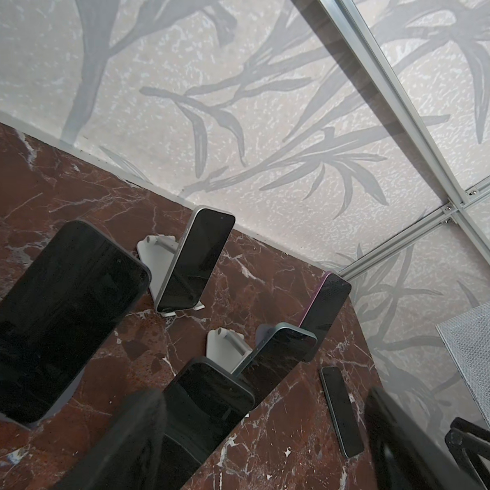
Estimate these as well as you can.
> Would the dark phone at <333, 292> have to move leftward in the image to sit directly above or below the black phone at <202, 243>?
(A) no
(B) yes
(B)
> Sliding the black phone at <202, 243> toward the dark phone at <333, 292>? Push it right or left, as the camera sees it?
(A) left
(B) right
(B)
